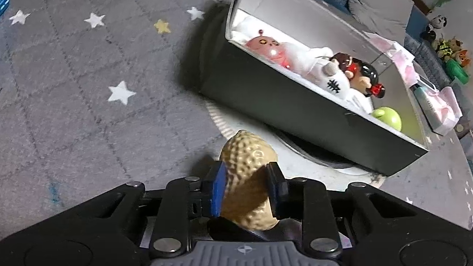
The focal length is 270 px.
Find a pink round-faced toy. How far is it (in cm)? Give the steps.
Location: (267, 46)
Opposite edges: (253, 38), (285, 61)
Size in the image = sqrt((285 - 253)^2 + (61 - 38)^2) = 39 px
Actual size ≈ 4.1 cm
Distance from the camera = focal length * actual size / size in the image = 270 * 4.1 / 39 = 28.4 cm
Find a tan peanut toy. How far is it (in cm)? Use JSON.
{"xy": [244, 154], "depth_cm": 16.4}
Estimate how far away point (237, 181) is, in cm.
15.6
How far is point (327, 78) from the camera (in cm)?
30.7
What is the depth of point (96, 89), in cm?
20.5
